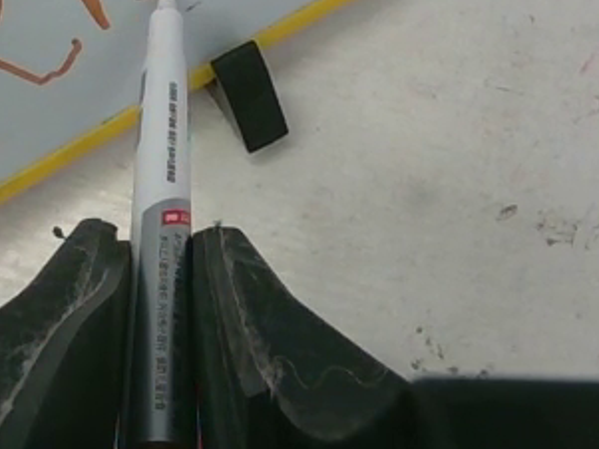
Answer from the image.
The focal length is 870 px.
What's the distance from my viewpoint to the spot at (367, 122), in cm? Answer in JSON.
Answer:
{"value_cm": 25.3}
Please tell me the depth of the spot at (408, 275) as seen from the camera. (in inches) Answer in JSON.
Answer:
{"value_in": 9.7}
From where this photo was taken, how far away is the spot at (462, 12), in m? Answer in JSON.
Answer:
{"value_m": 0.261}
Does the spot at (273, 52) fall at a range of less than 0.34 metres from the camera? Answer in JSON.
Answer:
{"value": true}
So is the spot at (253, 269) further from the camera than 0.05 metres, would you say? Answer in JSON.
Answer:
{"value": true}
